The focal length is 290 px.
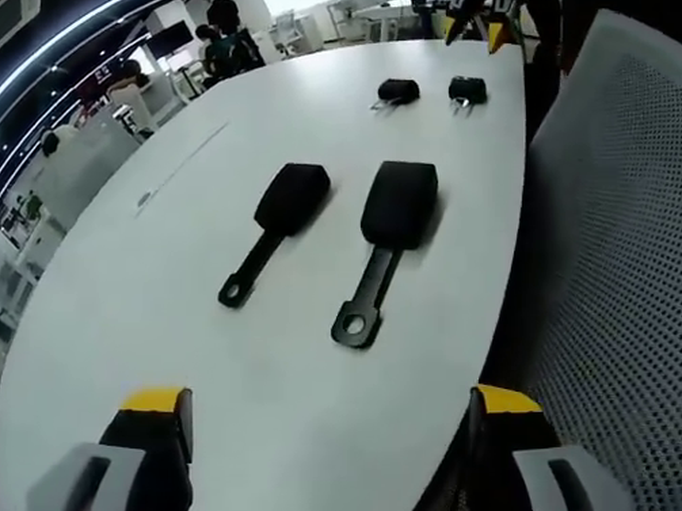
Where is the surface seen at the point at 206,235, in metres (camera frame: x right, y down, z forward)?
(-0.161, -0.024, 0.319)

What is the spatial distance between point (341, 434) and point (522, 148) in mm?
316

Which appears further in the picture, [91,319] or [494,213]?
[91,319]

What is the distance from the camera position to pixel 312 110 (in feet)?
1.43

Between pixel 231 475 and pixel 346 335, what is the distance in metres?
0.14

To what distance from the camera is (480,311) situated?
0.18 metres

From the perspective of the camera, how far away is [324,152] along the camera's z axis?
0.34m

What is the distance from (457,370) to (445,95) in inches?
14.55

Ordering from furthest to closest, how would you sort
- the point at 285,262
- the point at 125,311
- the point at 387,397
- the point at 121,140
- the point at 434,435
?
the point at 121,140
the point at 125,311
the point at 285,262
the point at 387,397
the point at 434,435

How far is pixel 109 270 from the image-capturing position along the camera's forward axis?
0.37 meters

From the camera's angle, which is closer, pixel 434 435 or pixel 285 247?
pixel 434 435

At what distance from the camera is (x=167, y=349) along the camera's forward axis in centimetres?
23.7

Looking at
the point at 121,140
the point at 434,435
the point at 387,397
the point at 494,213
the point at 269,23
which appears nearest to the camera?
the point at 434,435

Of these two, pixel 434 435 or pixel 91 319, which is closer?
pixel 434 435

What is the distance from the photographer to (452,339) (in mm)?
174

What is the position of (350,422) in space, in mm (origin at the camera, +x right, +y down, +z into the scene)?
(7, 107, 162)

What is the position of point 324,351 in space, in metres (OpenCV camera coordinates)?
(-0.011, 0.068, 0.196)

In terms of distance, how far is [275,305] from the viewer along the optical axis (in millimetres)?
232

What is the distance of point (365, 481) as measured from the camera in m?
0.14

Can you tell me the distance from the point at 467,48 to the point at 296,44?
4.07 m

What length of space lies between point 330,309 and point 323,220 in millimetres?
94

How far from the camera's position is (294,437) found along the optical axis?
164 mm

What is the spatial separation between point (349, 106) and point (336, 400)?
402 millimetres
